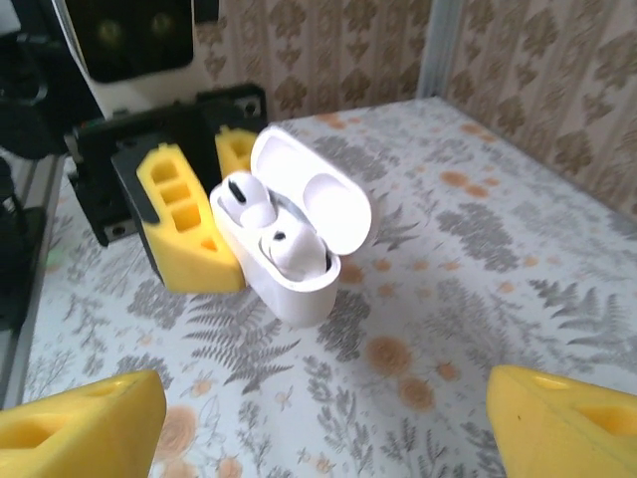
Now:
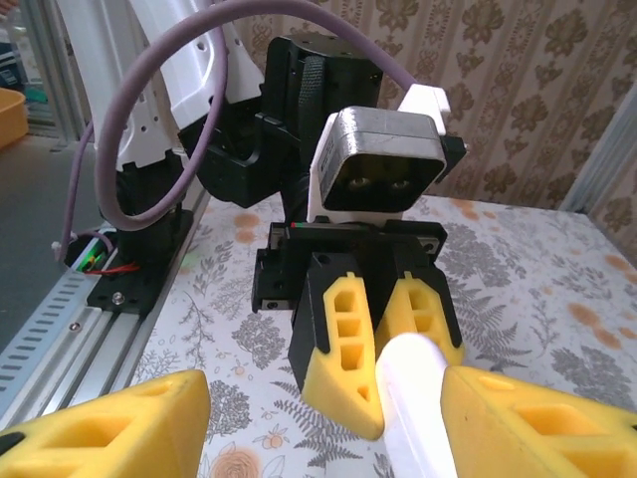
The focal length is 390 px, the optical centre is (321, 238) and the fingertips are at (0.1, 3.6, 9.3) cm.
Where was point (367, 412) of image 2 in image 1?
[219, 260]
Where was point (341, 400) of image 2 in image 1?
[193, 262]
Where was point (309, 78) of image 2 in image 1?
out of view
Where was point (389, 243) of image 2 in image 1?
[198, 109]
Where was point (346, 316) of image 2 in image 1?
[169, 184]
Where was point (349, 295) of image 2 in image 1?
[167, 165]
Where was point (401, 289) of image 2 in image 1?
[222, 144]
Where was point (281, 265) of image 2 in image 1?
[93, 175]
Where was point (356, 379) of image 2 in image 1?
[197, 236]
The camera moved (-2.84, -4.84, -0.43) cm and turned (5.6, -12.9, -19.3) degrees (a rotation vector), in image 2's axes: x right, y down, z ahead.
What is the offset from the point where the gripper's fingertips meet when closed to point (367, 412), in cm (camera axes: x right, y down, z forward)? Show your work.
In image 1: (219, 260)
Lens distortion: small
Corrected for the turn = (219, 260) rotated by (-5.6, 12.9, 19.3) degrees = (299, 277)
Disparity in y = 277 - 412 = -135 px
Pixels from centre = 277 - 238 = 39 px
Depth = (focal length · move down - pixels from centre · move ahead) / disparity = (390 · (-4.84) - 39 · (-0.43)) / (-135) = (-1887.6 - (-16.77)) / (-135) = -1870.83 / (-135) = 13.9 cm
Right of the camera = (x - centre x) · depth / focal length = (367 - 321) · 13.9 / 390 = 1.6 cm
Down from the camera = (y - centre y) · depth / focal length = (412 - 238) · 13.9 / 390 = 6.2 cm
Offset = (right, down, depth) - fingertips = (1.6, 6.2, 13.9) - (0.1, 3.6, 9.3) = (1.5, 2.6, 4.6) cm
Is that point where the fingertips would close? no
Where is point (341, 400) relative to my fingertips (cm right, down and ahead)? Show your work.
In image 1: (193, 262)
Lens distortion: small
Corrected for the turn = (193, 262) rotated by (-5.6, 12.9, 19.3) degrees = (276, 270)
Disparity in y = 270 - 400 = -130 px
Pixels from centre = 270 - 238 = 32 px
Depth = (focal length · move down - pixels from centre · move ahead) / disparity = (390 · (-4.84) - 32 · (-0.43)) / (-130) = (-1887.6 - (-13.76)) / (-130) = -1873.84 / (-130) = 14.4 cm
Right of the camera = (x - centre x) · depth / focal length = (341 - 321) · 14.4 / 390 = 0.7 cm
Down from the camera = (y - centre y) · depth / focal length = (400 - 238) · 14.4 / 390 = 6.0 cm
Offset = (right, down, depth) - fingertips = (0.7, 6.0, 14.4) - (0.1, 3.6, 9.3) = (0.6, 2.4, 5.1) cm
Is that point where the fingertips would close? no
